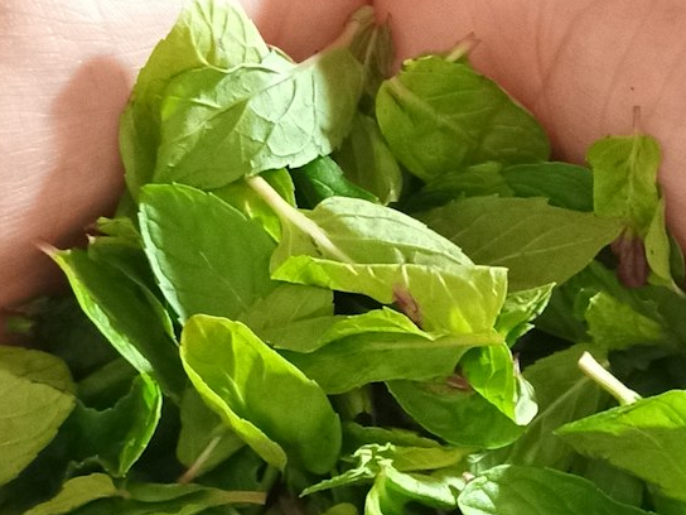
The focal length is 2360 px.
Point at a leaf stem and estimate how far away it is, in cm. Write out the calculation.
Pixel: (295, 217)
Edge pixels: (249, 177), (347, 263)
Apparent span = √((347 - 249)² + (263 - 177)²) = 130 px
Real span ≈ 1.7 cm
Depth = focal length · real span / apparent span = 2360 · 1.7 / 130 = 30.9 cm
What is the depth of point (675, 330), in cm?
32.1
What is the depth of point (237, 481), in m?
0.308
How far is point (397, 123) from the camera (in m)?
0.320
